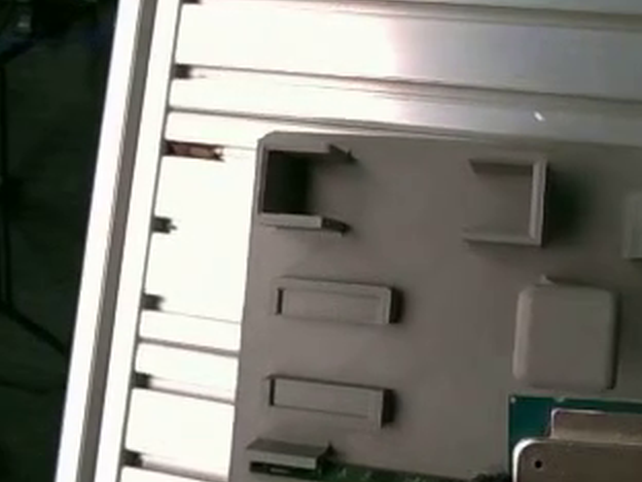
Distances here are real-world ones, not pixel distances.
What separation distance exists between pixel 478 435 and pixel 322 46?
0.19 metres

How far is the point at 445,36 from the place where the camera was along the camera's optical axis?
36.7 centimetres

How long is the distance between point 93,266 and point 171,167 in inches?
2.38

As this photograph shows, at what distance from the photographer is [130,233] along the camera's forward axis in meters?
0.40

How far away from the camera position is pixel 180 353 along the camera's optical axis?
1.289 feet

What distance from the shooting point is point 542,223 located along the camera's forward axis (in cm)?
31.6

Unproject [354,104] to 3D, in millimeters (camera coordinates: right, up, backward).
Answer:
(16, 64, -377)

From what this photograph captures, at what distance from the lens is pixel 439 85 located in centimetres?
36.7

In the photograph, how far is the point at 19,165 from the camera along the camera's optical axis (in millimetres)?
1114

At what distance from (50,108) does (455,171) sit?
859 mm

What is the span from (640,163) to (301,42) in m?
0.16

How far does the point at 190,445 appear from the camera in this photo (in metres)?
0.39

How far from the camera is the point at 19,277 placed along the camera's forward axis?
1106 millimetres

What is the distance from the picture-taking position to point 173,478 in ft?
1.28

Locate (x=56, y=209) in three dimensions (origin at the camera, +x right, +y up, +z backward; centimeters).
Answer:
(-34.6, 4.3, -109.7)

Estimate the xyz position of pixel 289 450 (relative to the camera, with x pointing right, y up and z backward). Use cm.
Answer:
(-1.3, -9.0, -35.8)

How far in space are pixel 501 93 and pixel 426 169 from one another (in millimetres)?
48

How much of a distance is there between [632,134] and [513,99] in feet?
0.18
